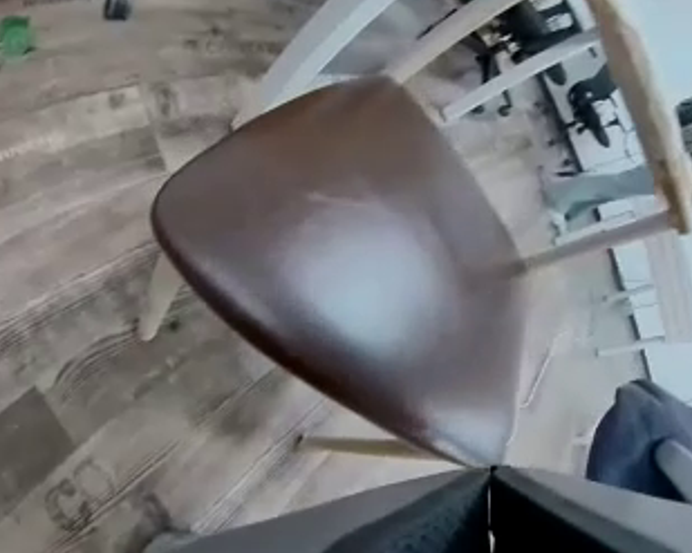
Input: Determine whether the point at (263, 175) is positioned at a distance of less than 10 cm from the camera.
Output: no
Input: Need to know how much deeper the point at (670, 272) is than the seat at (348, 274).
Output: 105.2 cm
Input: depth of the cloth at (639, 430)
Output: 16.8 cm
Input: Find the real distance, not the image one, between the seat at (348, 274) and the cloth at (639, 430).
Output: 25.7 cm
Input: How far away does the point at (449, 520) sit from the point where this was shot?
Output: 7.4 cm
